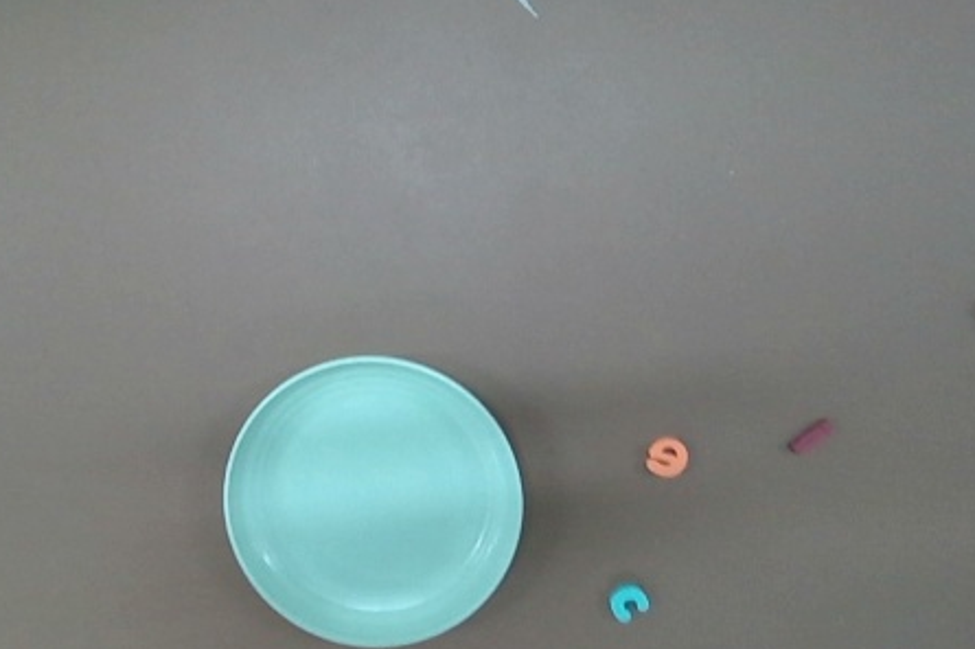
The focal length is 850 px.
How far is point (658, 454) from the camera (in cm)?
55.8
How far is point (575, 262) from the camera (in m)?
0.551
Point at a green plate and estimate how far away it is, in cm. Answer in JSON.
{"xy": [373, 485], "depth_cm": 58.1}
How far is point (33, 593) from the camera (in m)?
0.623
